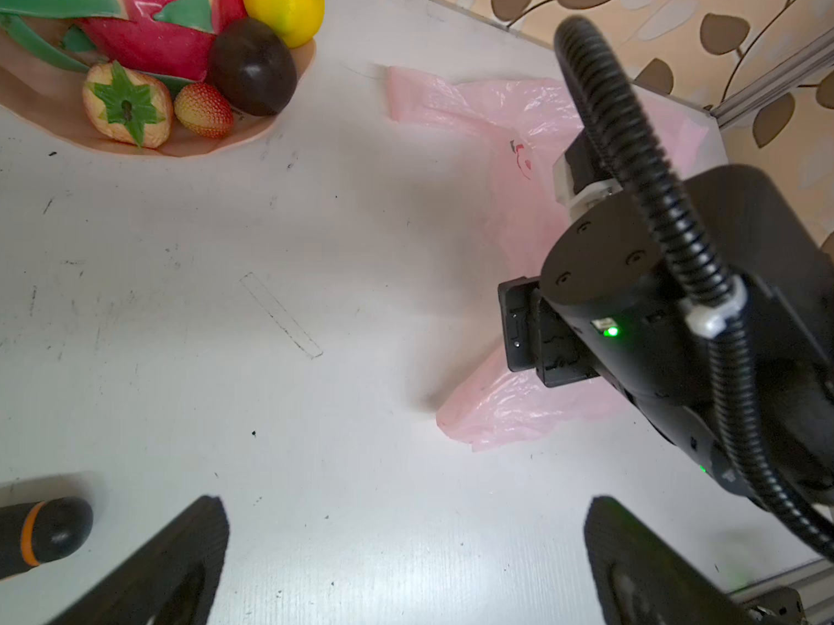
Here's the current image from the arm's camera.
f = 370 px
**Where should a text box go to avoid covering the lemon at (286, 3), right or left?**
right

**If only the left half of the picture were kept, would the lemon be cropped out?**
no

